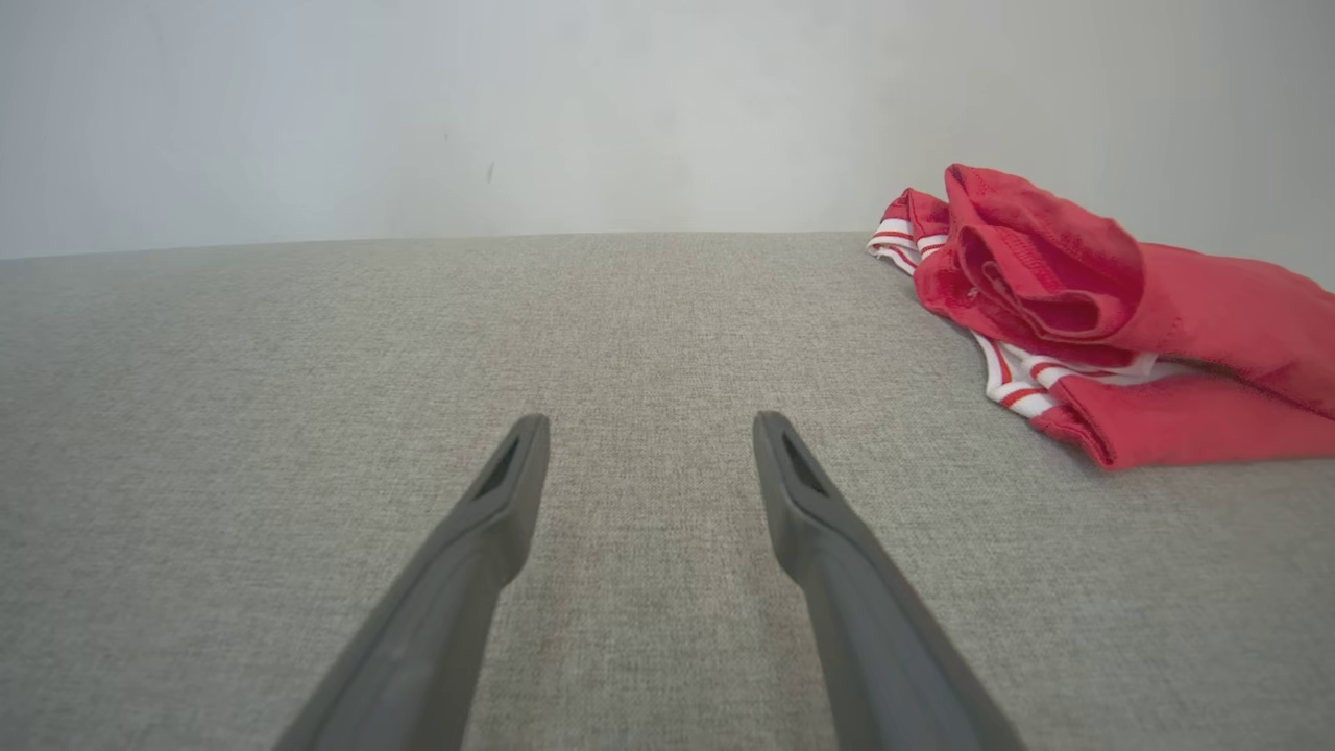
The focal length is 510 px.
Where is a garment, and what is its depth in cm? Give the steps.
Location: (1156, 342)
Opposite edges: (1070, 441), (1138, 242)
Size in the image = √((1138 − 1070)² + (441 − 242)²) = 210 px
True size ≈ 6.5 cm
Depth = focal length × true size / size in the image = 510 × 6.5 / 210 = 15.8 cm
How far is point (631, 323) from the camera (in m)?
0.213
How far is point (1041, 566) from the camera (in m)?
0.127
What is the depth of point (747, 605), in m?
0.118
